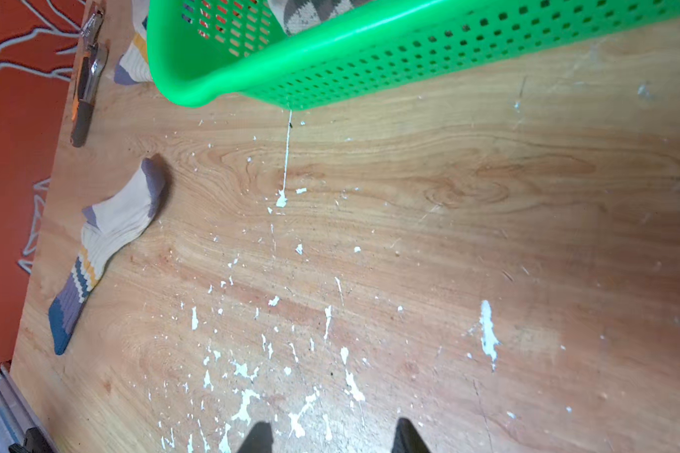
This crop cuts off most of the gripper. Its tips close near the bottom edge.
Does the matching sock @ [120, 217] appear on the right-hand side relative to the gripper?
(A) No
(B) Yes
(A)
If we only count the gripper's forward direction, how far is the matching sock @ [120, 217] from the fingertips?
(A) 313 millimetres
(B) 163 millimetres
(A)
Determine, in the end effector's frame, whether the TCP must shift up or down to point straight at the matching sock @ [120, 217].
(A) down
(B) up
(A)
